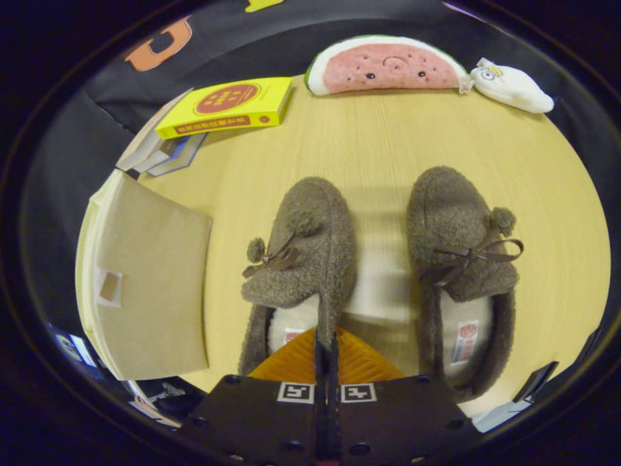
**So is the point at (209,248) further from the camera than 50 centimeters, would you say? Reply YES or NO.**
NO

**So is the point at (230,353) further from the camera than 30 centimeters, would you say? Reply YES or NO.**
NO

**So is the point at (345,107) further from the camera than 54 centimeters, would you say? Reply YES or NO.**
NO

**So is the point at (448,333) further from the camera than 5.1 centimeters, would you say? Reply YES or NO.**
YES

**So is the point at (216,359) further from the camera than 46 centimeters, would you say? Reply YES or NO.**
NO

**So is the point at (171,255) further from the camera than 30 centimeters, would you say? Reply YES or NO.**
NO

